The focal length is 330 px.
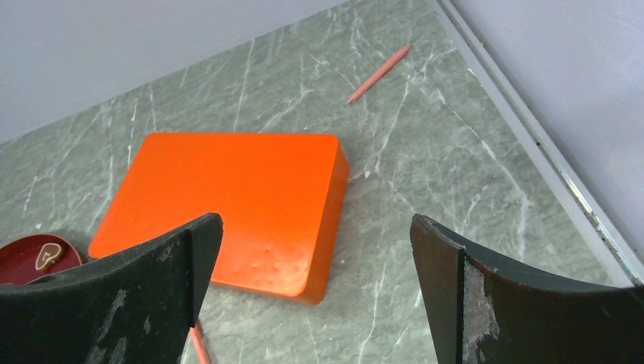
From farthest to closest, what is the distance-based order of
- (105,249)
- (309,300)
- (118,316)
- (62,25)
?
(62,25) > (105,249) > (309,300) > (118,316)

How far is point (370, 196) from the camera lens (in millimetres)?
437

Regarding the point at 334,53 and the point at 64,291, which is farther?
the point at 334,53

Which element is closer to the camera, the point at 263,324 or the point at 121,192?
the point at 263,324

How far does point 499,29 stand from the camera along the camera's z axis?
1.593ft

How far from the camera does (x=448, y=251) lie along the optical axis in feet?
0.336

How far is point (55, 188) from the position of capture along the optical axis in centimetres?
62.2

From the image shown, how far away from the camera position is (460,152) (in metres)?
0.431

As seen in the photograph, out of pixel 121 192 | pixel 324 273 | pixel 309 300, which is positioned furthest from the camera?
pixel 121 192

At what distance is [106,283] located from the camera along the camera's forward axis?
0.242 feet

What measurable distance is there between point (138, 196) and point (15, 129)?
531 millimetres

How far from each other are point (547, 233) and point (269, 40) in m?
0.571

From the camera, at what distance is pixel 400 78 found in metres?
0.516

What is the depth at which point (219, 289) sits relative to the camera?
43.4cm

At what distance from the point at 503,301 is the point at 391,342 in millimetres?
319

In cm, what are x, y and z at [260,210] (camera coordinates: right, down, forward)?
(-8.1, 3.6, 39.4)

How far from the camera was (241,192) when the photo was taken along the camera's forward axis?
41.4 centimetres

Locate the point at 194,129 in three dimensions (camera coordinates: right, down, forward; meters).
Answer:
(-0.240, -0.092, 0.591)

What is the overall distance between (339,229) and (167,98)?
1.528ft

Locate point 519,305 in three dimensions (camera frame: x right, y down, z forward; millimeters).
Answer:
(38, 25, 65)

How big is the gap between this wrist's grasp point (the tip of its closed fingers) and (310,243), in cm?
21.4

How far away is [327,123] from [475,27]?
303 millimetres

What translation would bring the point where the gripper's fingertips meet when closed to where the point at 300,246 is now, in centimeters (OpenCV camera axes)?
(-2.4, 5.3, 20.9)

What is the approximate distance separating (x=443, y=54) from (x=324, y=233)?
0.345 meters

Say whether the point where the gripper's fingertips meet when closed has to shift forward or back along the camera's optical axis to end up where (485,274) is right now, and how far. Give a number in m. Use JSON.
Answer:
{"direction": "back", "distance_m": 0.070}

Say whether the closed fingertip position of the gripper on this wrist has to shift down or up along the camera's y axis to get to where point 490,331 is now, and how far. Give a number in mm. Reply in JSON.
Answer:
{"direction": "down", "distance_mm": 17}

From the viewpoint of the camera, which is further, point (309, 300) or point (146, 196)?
point (146, 196)
